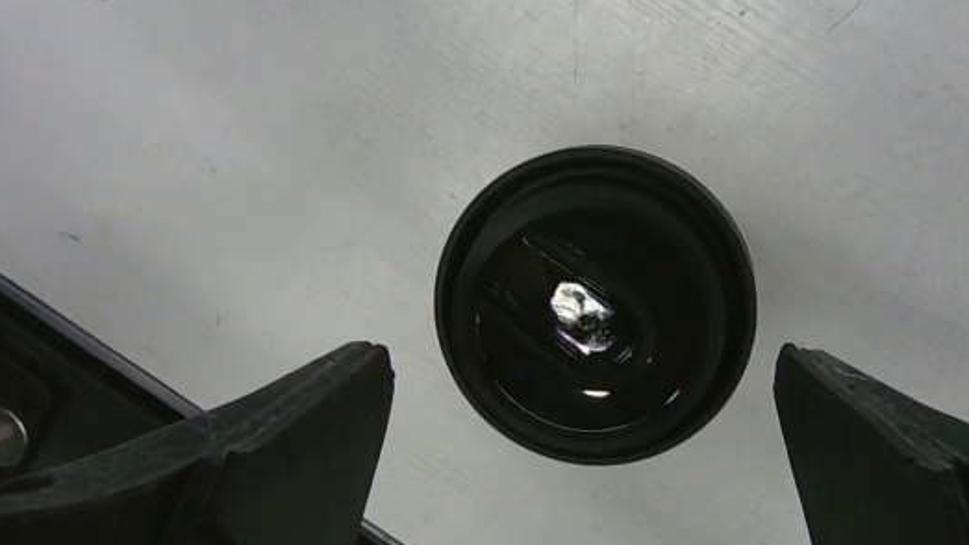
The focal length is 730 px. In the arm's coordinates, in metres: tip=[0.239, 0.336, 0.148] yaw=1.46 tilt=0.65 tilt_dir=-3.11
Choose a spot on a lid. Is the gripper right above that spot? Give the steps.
Lid: at (597, 303)
Where the gripper would land: (585, 272)
Gap right in the picture ≈ 0.003 m
Gap up in the picture ≈ -0.008 m
Picture right, in the arm's axes = (cos(yaw), sin(yaw)) = (cos(1.46), sin(1.46)) = (0.111, 0.994)
Picture up, in the arm's axes = (-sin(yaw), cos(yaw)) = (-0.994, 0.111)
Move = gap right × picture right + gap up × picture up = 0.003 × (0.111, 0.994) + (-0.008) × (-0.994, 0.111) = (0.008, 0.002) m
New position = tip + move = (0.239, 0.336) + (0.008, 0.002) = (0.247, 0.338) m
Length of the move = √(0.008² + 0.002²) = 0.008 m
Lined up (within 0.02 m)? 0.008 < 0.02, so yes
